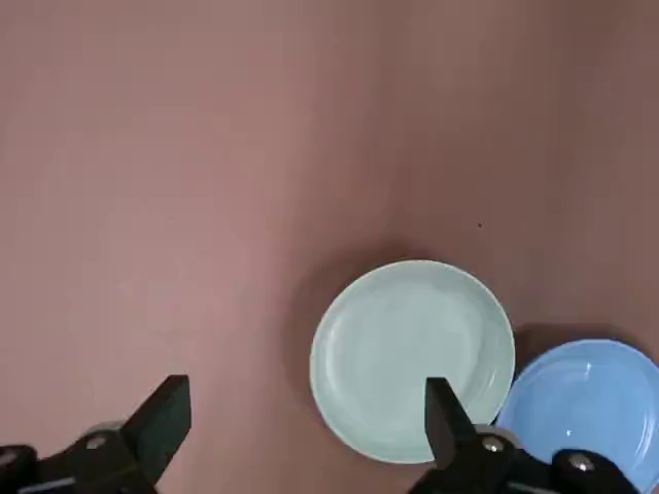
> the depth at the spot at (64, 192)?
36.1 centimetres
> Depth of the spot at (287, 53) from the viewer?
36.7 centimetres
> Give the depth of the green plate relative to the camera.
39.5 centimetres
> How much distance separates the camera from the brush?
No brush in view, so I can't say.
